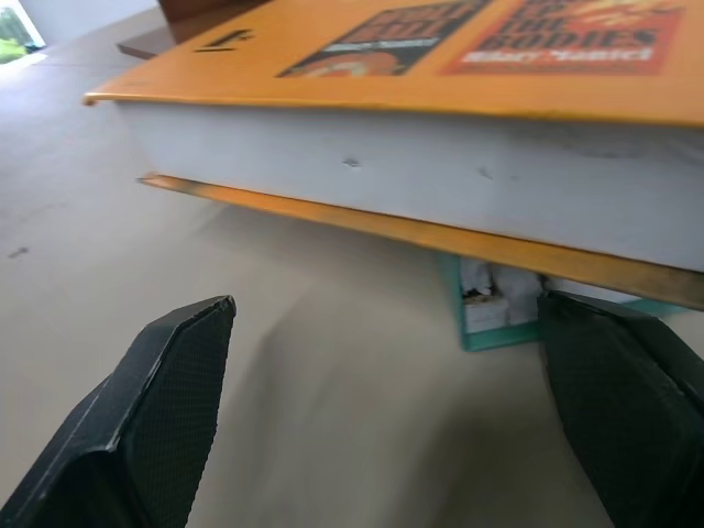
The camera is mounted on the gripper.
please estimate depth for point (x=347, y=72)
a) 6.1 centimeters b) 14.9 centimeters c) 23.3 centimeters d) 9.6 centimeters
d
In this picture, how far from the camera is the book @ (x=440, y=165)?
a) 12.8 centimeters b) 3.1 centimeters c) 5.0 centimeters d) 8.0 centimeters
d
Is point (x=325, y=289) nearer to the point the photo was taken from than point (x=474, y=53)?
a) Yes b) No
b
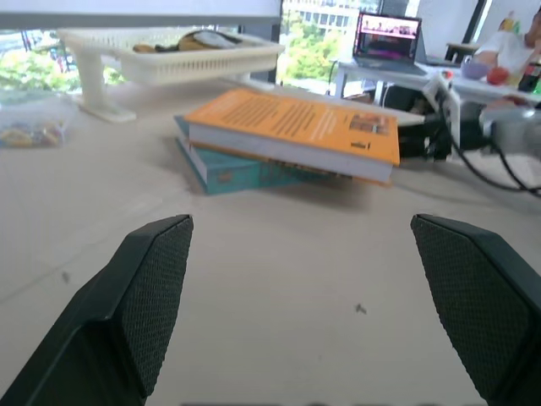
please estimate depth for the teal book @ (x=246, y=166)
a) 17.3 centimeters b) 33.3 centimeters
b
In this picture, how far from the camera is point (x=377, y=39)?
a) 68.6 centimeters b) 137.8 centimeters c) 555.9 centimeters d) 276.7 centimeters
b
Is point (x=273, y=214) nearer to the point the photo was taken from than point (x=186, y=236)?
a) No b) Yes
a
